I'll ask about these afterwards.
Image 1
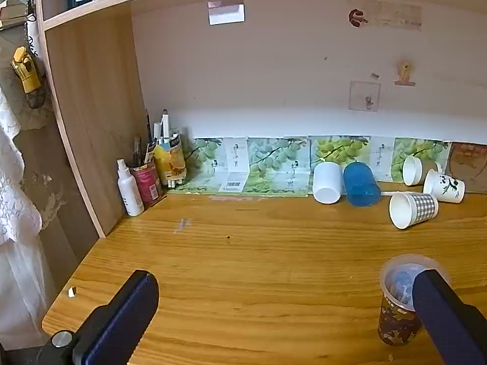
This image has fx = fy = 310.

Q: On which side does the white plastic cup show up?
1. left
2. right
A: 2
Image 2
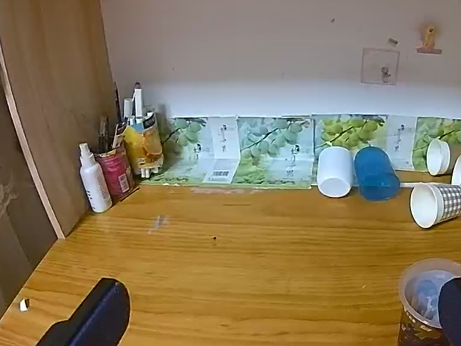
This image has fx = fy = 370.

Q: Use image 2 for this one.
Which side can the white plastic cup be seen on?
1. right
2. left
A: 1
